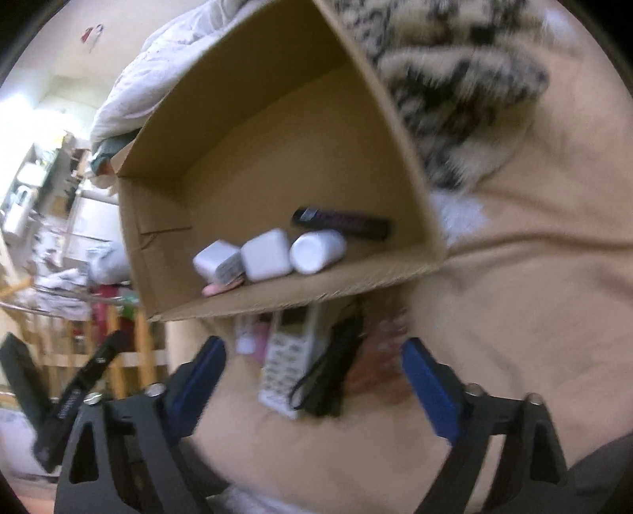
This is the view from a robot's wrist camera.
Between the surface at (160, 299) and the remote @ (287, 356), which is nearer the lens? Answer: remote @ (287, 356)
Distance of the charger @ (216, 261) relative to the remote @ (287, 356) (millimeters)? Answer: 115
How distant is the box @ (277, 166) from the surface at (336, 426) (millimeters)? Answer: 241
How far from the camera would you say the charger @ (216, 261) is (millimeters)? Answer: 228
Distance of the box @ (277, 166) from the lens (millimeters)? Answer: 214
